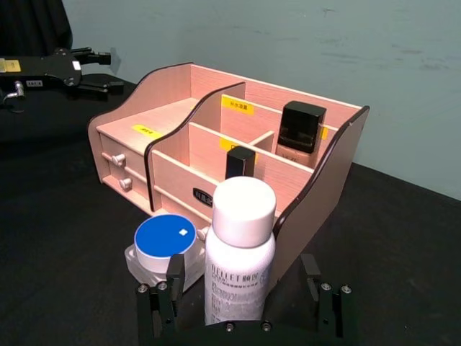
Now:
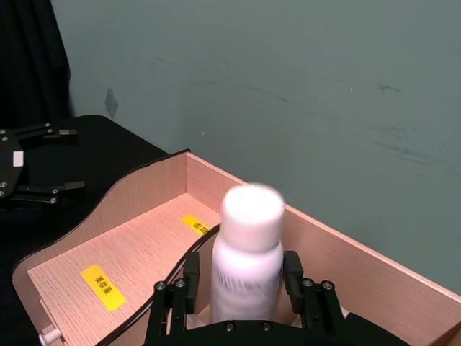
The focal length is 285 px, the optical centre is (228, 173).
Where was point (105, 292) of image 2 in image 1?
[149, 133]
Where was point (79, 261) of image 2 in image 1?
[128, 123]
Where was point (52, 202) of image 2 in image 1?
[105, 91]
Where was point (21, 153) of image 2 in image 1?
[77, 62]
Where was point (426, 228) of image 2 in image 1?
hidden
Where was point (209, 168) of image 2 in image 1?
[208, 70]
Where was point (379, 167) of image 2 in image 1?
[326, 71]
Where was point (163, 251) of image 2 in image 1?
[181, 119]
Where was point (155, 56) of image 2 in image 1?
[154, 11]
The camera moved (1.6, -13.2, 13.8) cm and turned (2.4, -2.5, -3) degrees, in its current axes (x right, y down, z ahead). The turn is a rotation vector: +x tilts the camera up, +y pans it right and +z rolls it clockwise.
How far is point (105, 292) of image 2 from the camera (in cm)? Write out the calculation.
Match in image 1: (149, 133)
Lens distortion: small
With the camera's turn undone = (149, 133) rotated by (-2.4, 2.5, 3) degrees = (164, 142)
Shift in y = 142 - 292 = -150 px
Pixels from centre = 142 - 173 = -31 px
Depth = (focal length * move down - pixels from centre * move ahead) / shift = (285 * (-13.2) - (-31) * 13.8) / (-150) = (-3762 - (-427.8)) / (-150) = -3334.2 / (-150) = 22.2 cm
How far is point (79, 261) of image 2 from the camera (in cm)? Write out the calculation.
Match in image 1: (128, 123)
Lens distortion: small
With the camera's turn undone = (128, 123) rotated by (-2.4, 2.5, 3) degrees = (145, 131)
Shift in y = 131 - 261 = -130 px
Pixels from centre = 131 - 173 = -42 px
Depth = (focal length * move down - pixels from centre * move ahead) / shift = (285 * (-13.2) - (-42) * 13.8) / (-130) = (-3762 - (-579.6)) / (-130) = -3182.4 / (-130) = 24.5 cm
